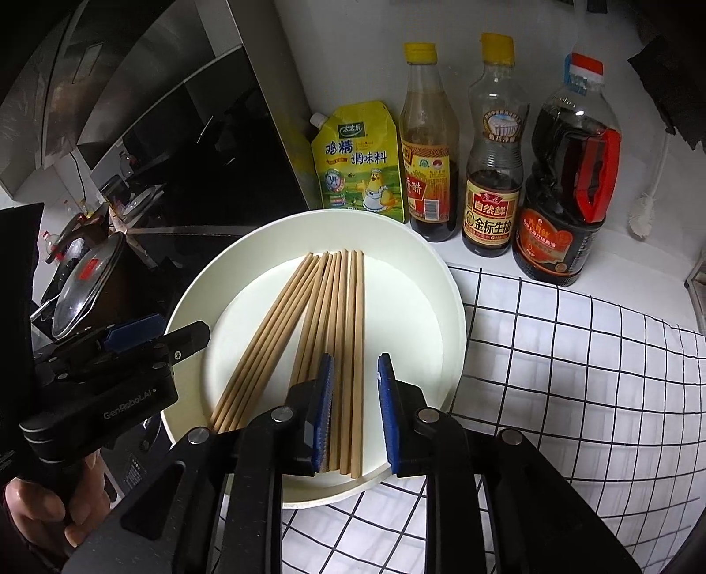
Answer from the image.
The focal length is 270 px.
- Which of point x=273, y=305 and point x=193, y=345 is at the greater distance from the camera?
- Point x=273, y=305
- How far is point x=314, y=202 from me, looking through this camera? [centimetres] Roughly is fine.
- Approximately 38 cm
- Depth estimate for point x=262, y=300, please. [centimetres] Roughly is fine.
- Approximately 31 cm
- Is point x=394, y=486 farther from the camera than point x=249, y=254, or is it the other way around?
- Point x=249, y=254
